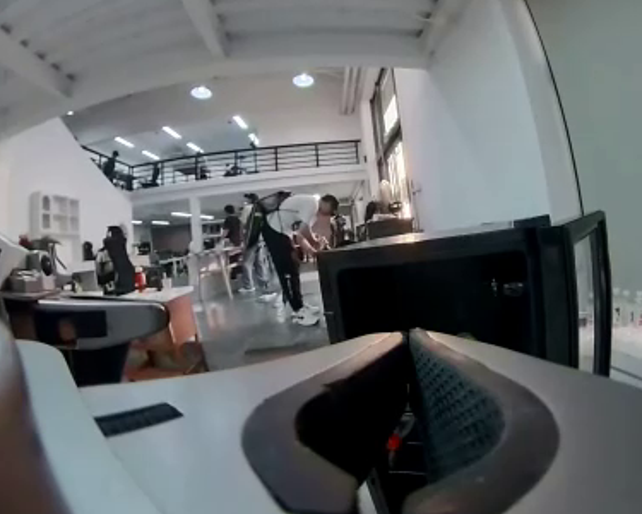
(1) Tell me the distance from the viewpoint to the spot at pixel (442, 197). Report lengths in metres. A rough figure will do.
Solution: Depth: 2.46 metres.
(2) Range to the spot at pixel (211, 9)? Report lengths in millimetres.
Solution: The camera is 1630 millimetres from the spot at pixel (211, 9).
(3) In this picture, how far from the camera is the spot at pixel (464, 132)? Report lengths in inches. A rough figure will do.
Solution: The depth is 69 inches.
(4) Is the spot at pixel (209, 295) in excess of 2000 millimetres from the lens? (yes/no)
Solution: yes
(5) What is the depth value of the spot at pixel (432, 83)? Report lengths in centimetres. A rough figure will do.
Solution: Its depth is about 214 centimetres.
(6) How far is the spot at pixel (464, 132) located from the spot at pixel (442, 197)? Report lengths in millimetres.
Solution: Roughly 830 millimetres.
